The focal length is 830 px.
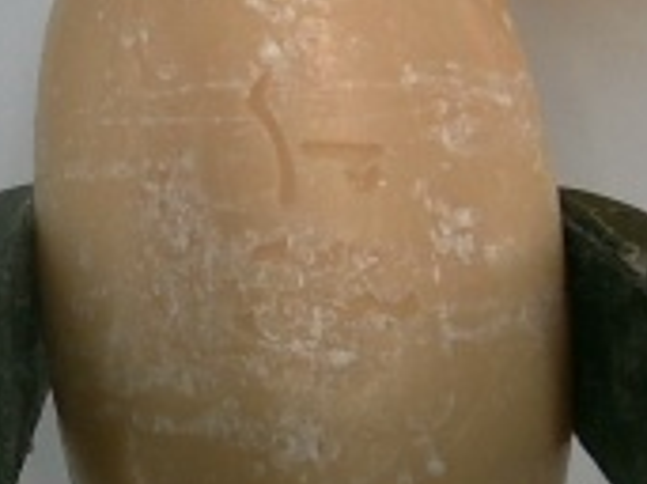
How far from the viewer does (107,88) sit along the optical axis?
0.078 metres

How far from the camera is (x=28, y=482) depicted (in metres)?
0.140

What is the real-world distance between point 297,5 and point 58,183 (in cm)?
3.0

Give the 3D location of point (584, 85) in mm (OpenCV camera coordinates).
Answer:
(51, -31, 168)

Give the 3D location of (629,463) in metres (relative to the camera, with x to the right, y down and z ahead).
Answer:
(0.029, 0.021, 0.083)

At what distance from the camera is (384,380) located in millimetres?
75

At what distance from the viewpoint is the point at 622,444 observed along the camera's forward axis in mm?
84

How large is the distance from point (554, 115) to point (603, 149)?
1.1 centimetres

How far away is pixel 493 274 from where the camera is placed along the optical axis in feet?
0.263

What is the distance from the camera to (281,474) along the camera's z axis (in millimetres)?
74

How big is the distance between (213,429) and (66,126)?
0.109 feet

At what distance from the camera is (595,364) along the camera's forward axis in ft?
0.288

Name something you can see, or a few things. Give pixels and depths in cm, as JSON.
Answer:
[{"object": "tan oval soap bar", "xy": [300, 259], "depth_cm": 7.3}]

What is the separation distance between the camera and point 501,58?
0.282 feet

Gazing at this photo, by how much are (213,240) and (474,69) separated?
3.1 cm
